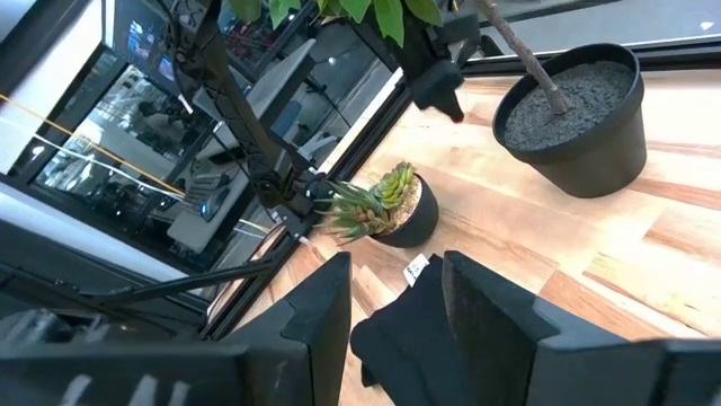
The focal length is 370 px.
Measured from the camera, point (x=648, y=385) is 3.8 cm away.
Between point (x=187, y=241) and point (x=679, y=303), the one lying at greater depth is point (x=187, y=241).
As for point (x=51, y=63) and point (x=628, y=291), the farther away is point (x=51, y=63).
Between point (x=644, y=283) and point (x=169, y=122), the more distant from the lens is point (x=169, y=122).
The direct distance between point (x=51, y=63) and point (x=679, y=303) works out to 374.6 cm.
